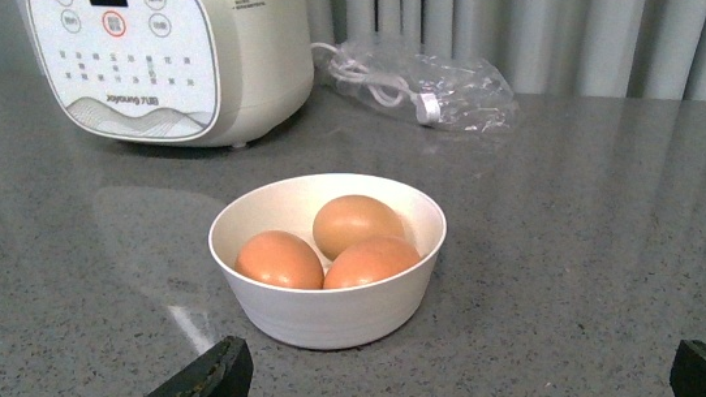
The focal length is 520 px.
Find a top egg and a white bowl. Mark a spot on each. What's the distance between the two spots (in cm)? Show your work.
Top egg: pixel (347, 220), depth ~ 28.2 cm
White bowl: pixel (323, 318), depth ~ 22.8 cm
Offset in the image plane ~ 4.5 cm
Depth offset = 28.2 - 22.8 = 5.4 cm
Total distance = sqrt(offset in the image plane**2 + depth offset**2) = sqrt(4.5**2 + 5.4**2) = 7.0 cm
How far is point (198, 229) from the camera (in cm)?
35.1
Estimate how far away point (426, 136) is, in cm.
51.4
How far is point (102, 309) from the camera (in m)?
0.28
